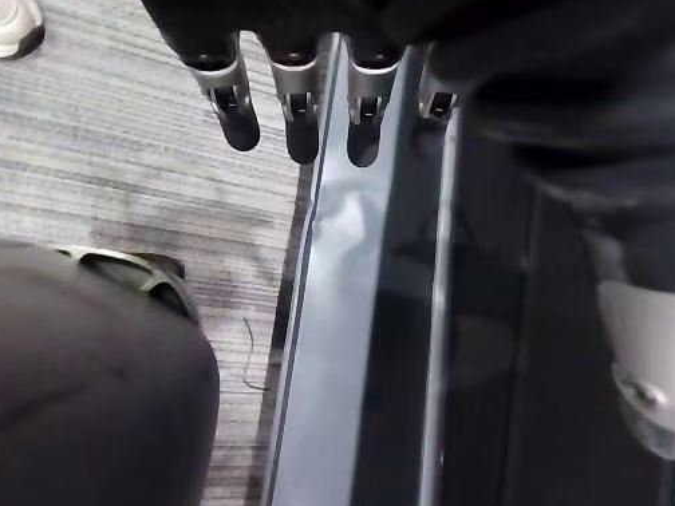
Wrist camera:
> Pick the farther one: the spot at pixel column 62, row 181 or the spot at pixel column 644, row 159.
spot at pixel column 62, row 181
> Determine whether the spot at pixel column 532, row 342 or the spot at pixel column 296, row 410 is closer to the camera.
spot at pixel column 296, row 410
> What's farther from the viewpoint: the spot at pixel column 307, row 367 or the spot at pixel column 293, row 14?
spot at pixel column 307, row 367
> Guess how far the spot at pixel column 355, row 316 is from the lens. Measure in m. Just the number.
0.494
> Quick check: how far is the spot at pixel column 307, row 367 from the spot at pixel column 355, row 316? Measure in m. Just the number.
0.082
